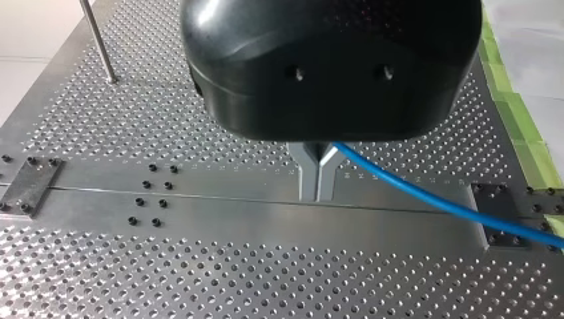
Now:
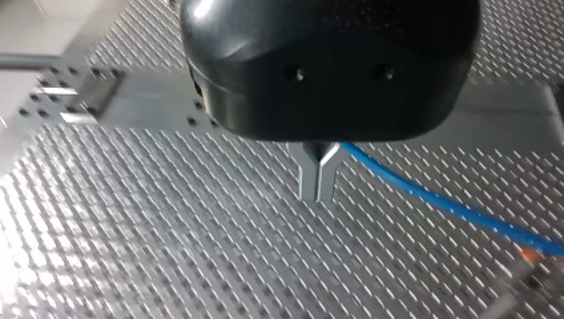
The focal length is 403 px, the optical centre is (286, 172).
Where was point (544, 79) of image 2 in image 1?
[466, 176]
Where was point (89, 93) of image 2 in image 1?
[25, 186]
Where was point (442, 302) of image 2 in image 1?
out of view
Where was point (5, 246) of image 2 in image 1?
out of view
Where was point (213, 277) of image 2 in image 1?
out of view
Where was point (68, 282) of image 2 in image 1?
out of view
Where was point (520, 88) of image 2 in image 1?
[445, 186]
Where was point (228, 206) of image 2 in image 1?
out of view
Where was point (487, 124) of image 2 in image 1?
[416, 224]
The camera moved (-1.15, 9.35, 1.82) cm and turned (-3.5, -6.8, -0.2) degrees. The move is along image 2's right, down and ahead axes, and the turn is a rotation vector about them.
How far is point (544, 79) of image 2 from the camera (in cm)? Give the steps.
Same point in image 1: (466, 176)
Lens distortion: small
Corrected for the turn = (466, 176) rotated by (3.5, 6.8, 0.2) degrees = (527, 152)
Disparity in y = 152 − 79 = 73 px
Pixels from centre = 152 − 172 = -20 px
Depth = (focal length × move down − pixels from centre × move ahead) / disparity = (403 × 9.35 − (-20) × 1.82) / 73 = (3768.05 − (-36.4)) / 73 = 3804.45 / 73 = 52.1 cm
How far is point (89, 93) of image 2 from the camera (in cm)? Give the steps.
Same point in image 1: (25, 186)
Lens distortion: small
Corrected for the turn = (25, 186) rotated by (3.5, 6.8, 0.2) degrees = (88, 160)
Disparity in y = 160 − 93 = 67 px
Pixels from centre = 160 − 172 = -12 px
Depth = (focal length × move down − pixels from centre × move ahead) / disparity = (403 × 9.35 − (-12) × 1.82) / 67 = (3768.05 − (-21.84)) / 67 = 3789.89 / 67 = 56.6 cm
